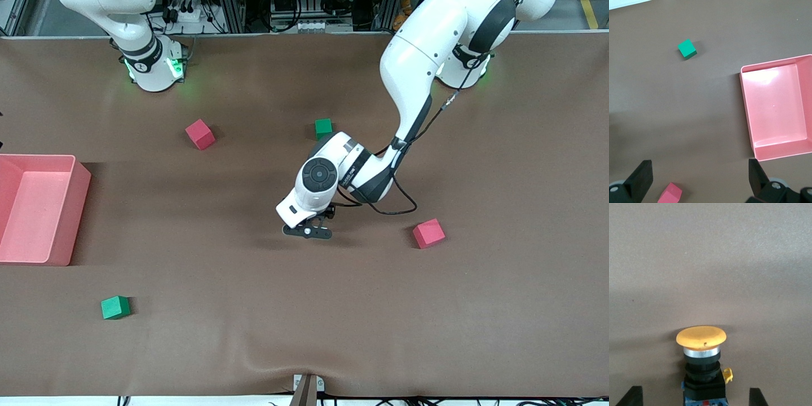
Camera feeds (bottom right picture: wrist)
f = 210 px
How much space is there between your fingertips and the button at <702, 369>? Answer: 0.027m
